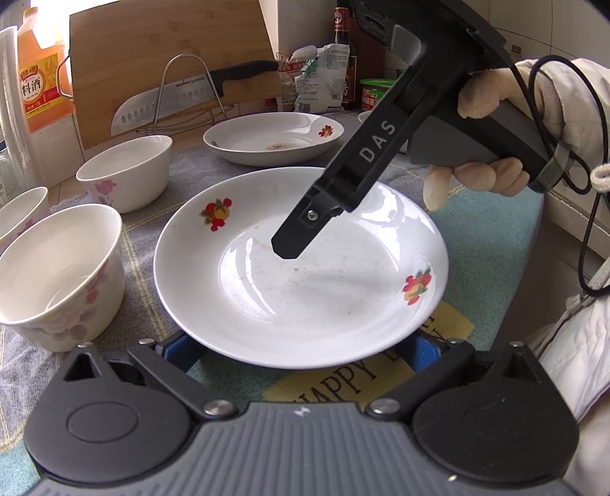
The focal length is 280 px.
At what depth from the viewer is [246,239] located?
0.200 m

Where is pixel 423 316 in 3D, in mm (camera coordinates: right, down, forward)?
(53, 27, 115)

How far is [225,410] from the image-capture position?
60 millimetres

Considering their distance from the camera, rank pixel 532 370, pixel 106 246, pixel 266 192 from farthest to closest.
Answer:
pixel 266 192, pixel 106 246, pixel 532 370

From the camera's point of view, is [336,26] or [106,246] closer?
[106,246]

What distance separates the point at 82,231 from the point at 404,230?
227 mm

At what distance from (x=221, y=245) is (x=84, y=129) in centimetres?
31.1

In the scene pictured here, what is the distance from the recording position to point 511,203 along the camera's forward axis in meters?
0.272

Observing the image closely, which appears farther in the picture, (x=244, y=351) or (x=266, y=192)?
(x=266, y=192)

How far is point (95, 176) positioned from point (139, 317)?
0.192 metres

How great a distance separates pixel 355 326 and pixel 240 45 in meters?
0.484

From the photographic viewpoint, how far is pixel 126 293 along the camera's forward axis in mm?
167

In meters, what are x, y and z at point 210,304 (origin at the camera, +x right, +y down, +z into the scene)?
(-0.050, 0.027, 0.147)

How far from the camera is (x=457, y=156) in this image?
0.494ft

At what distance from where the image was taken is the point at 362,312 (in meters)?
0.151

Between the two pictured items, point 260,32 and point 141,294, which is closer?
point 141,294

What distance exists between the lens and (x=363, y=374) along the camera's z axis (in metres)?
0.130

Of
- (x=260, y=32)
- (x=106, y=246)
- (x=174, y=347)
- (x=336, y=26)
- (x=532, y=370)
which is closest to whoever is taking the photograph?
(x=532, y=370)

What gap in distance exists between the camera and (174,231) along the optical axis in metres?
0.168

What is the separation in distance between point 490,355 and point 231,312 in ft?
0.411

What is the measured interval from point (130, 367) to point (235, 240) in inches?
5.03

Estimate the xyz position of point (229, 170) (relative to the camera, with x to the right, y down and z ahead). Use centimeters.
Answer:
(-8.4, -9.6, 30.7)

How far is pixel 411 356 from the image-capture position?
0.110m
